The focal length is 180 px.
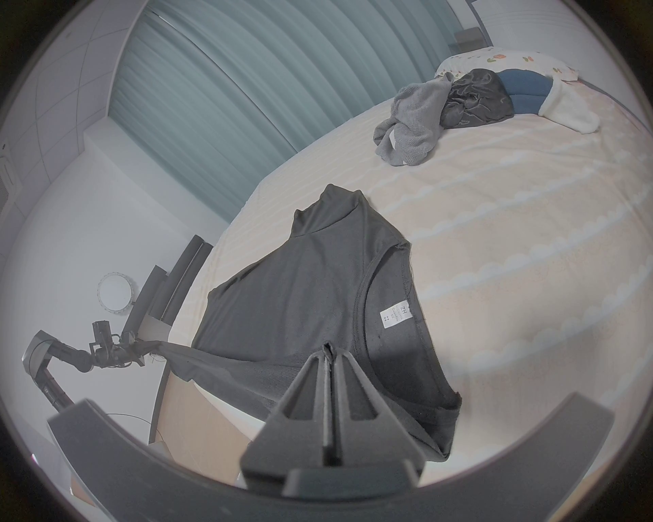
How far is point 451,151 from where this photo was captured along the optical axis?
0.810 ft

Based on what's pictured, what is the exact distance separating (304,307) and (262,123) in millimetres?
1800

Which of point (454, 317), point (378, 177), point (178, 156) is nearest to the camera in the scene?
point (454, 317)

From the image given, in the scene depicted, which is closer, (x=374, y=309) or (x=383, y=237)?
(x=374, y=309)

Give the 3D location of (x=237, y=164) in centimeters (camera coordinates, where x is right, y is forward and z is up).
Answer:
(-100.7, 172.6, 109.4)

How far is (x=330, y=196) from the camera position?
0.40 meters

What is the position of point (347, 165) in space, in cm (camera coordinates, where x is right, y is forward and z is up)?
(6.2, 46.6, 27.5)

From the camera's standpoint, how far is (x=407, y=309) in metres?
0.16

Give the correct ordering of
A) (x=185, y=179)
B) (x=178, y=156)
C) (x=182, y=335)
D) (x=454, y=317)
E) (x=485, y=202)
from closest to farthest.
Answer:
(x=454, y=317)
(x=485, y=202)
(x=182, y=335)
(x=178, y=156)
(x=185, y=179)

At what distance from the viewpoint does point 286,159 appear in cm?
158.4

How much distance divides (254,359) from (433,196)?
14.43 inches

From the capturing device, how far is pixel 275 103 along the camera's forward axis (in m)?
1.16

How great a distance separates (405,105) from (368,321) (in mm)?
404

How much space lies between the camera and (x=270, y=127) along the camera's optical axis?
4.412ft

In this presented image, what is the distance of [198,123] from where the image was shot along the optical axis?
132.6 cm

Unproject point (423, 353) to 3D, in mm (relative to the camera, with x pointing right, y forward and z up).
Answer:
(87, 135, -82)

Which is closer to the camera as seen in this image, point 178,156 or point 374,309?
point 374,309

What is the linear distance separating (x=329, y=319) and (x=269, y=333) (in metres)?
0.11

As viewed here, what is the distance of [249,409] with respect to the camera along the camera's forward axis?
0.621 feet

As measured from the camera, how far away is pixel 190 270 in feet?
6.23

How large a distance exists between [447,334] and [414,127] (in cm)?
33.9

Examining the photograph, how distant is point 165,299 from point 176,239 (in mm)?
807
